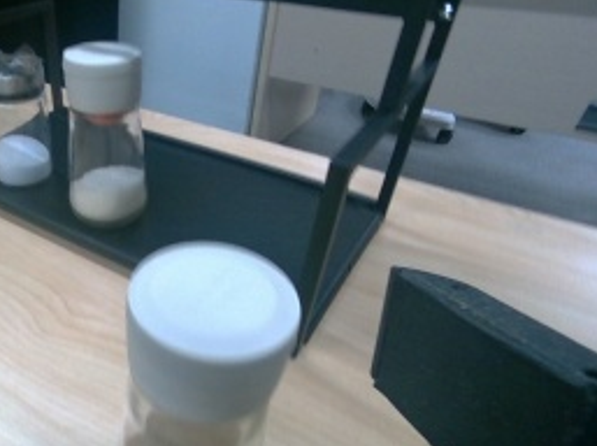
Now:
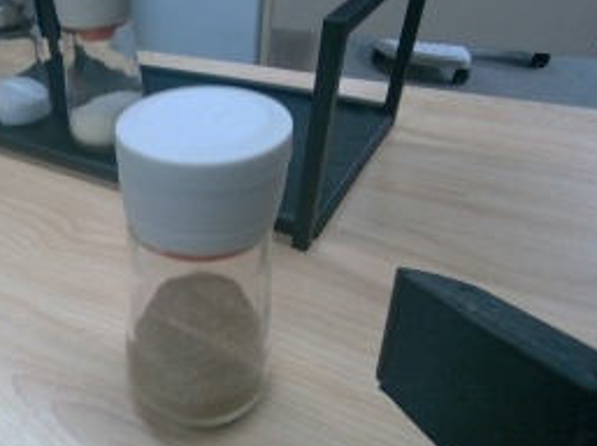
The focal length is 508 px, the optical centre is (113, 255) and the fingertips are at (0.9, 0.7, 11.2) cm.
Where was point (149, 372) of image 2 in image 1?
out of view
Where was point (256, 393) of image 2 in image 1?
out of view
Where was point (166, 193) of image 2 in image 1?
[174, 369]
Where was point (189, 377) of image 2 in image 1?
out of view
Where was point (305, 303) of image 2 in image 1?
[292, 418]
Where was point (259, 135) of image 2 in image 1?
[265, 326]
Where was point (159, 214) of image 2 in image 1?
[164, 388]
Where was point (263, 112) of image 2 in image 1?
[270, 291]
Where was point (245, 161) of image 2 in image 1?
[251, 360]
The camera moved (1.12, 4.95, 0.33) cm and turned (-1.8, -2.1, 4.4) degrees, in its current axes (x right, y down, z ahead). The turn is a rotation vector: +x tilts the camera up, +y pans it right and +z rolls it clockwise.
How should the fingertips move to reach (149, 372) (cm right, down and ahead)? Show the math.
Same point in image 1: out of view, so can't triangulate
Estimated depth ≈ 22.0 cm
Right of the camera = (x - centre x) · depth / focal length = (149 - 113) · 22.0 / 508 = 1.6 cm
Down from the camera = (y - centre y) · depth / focal length = (372 - 255) · 22.0 / 508 = 5.1 cm
Offset = (right, down, depth) - fingertips = (1.6, 5.1, 22.0) - (0.9, 0.7, 11.2) = (0.7, 4.4, 10.8) cm
Between the fingers? no
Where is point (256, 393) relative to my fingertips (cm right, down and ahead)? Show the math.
Same point in image 1: out of view, so can't triangulate
Estimated depth ≈ 23.0 cm
Right of the camera = (x - centre x) · depth / focal length = (256 - 113) · 23.0 / 508 = 6.5 cm
Down from the camera = (y - centre y) · depth / focal length = (393 - 255) · 23.0 / 508 = 6.2 cm
Offset = (right, down, depth) - fingertips = (6.5, 6.2, 23.0) - (0.9, 0.7, 11.2) = (5.6, 5.5, 11.8) cm
Between the fingers? no
